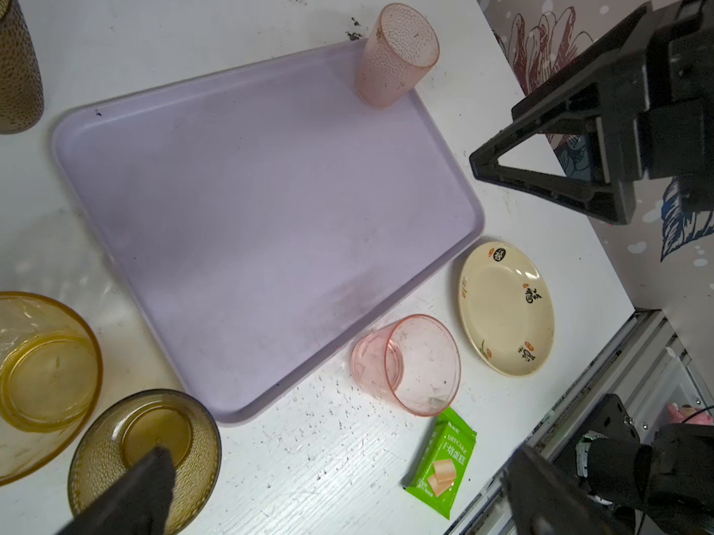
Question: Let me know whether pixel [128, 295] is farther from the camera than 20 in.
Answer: no

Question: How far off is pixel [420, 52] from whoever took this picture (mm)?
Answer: 388 mm

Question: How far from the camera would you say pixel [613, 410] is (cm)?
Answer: 47.1 cm

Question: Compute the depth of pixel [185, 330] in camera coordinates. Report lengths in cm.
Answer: 27.2 cm

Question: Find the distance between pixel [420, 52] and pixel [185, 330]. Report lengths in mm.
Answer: 361 mm

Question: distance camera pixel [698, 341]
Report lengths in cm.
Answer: 57.8 cm

